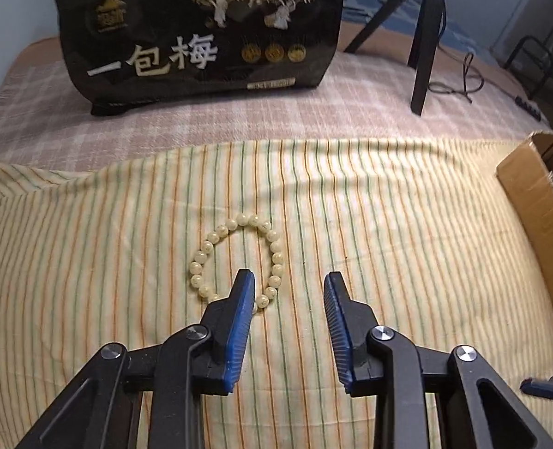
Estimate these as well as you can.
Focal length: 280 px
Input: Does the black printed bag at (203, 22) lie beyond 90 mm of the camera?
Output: yes
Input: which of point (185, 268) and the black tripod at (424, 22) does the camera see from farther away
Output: The black tripod at (424, 22), it's more distant.
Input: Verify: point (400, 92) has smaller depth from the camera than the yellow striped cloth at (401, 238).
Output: no
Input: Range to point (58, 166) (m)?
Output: Somewhere near 0.183 m.
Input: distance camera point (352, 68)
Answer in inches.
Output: The camera is 11.5 in from point (352, 68).
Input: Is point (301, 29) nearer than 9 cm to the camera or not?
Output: no
